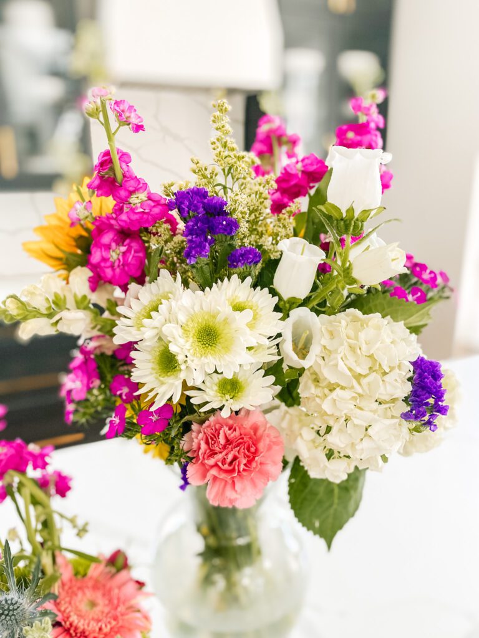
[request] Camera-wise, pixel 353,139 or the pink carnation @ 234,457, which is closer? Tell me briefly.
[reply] Going with the pink carnation @ 234,457.
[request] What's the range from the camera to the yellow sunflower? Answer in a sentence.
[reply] The yellow sunflower sits about 54.9 centimetres away.
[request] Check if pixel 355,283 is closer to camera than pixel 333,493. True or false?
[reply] True.
